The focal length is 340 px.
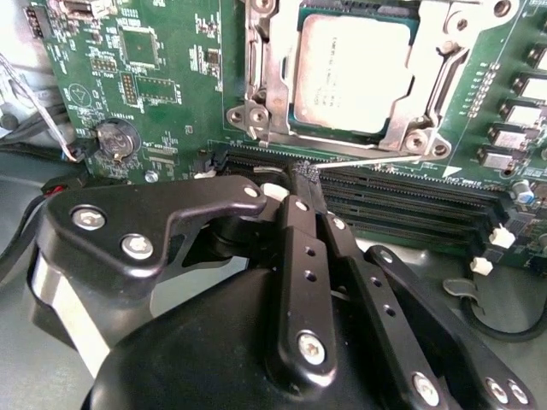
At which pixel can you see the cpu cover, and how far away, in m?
(266,80), 0.141 m

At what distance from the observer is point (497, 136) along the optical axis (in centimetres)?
13.4

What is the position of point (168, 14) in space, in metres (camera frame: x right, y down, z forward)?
(-0.043, -0.078, 0.139)

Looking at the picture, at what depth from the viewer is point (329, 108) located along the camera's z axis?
0.461 feet

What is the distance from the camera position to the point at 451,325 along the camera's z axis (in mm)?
94

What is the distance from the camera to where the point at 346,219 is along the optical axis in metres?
0.18

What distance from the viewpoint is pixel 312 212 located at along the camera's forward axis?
0.12m

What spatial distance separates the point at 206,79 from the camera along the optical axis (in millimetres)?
153

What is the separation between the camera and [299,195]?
0.13 metres

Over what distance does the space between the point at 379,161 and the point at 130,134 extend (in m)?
0.13

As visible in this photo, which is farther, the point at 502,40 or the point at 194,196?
the point at 502,40

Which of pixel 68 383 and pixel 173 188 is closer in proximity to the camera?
pixel 173 188

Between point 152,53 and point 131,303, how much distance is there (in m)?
0.12

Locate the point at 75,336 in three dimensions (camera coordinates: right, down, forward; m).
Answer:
(-0.040, 0.027, 0.068)

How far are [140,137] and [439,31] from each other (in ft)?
0.48

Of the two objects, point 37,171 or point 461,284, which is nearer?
point 461,284

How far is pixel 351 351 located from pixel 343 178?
104 mm

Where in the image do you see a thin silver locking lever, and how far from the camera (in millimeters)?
(380, 159), 156 millimeters

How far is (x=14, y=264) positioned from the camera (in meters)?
0.16
